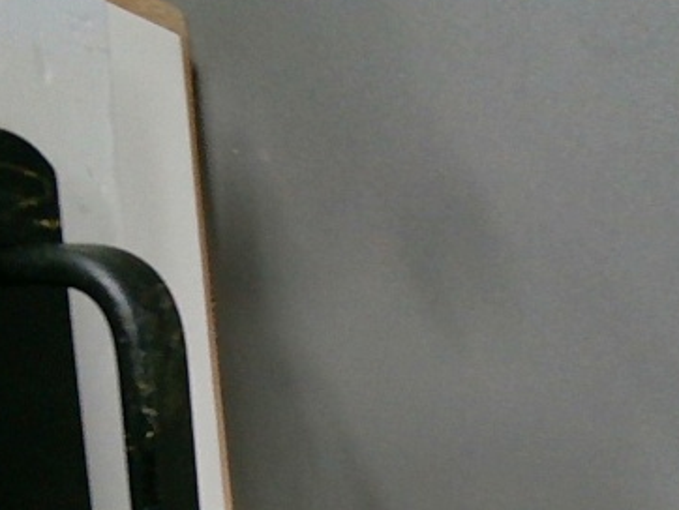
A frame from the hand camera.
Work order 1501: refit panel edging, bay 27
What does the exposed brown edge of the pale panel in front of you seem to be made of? Wood or wood-based board
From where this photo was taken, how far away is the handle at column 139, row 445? 12.2 centimetres
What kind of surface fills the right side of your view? A plain, smooth grey surface fills the right side.
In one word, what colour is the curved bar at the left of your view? Black
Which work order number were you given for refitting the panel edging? Work order 1501
